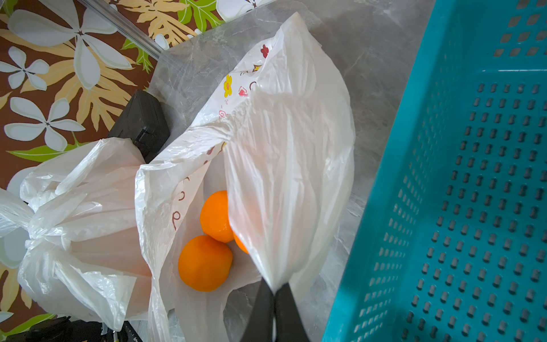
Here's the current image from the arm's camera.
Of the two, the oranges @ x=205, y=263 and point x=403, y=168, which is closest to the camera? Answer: point x=403, y=168
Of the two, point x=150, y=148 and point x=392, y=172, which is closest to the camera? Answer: point x=392, y=172
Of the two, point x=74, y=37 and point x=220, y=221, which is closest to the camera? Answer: point x=220, y=221
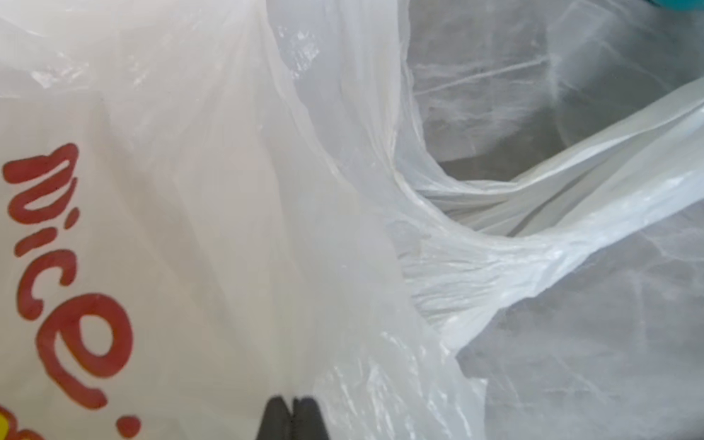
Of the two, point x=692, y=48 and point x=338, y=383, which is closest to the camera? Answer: point x=338, y=383
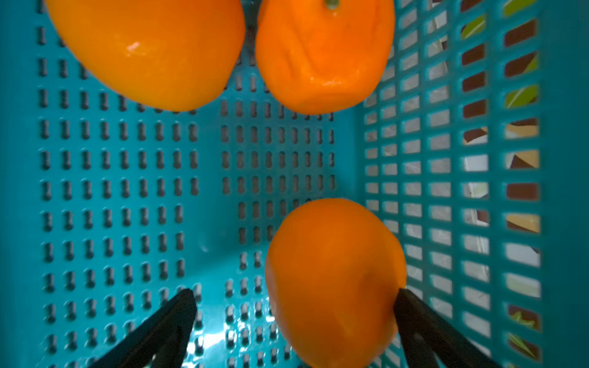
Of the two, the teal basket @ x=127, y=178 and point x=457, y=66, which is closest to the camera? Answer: point x=457, y=66
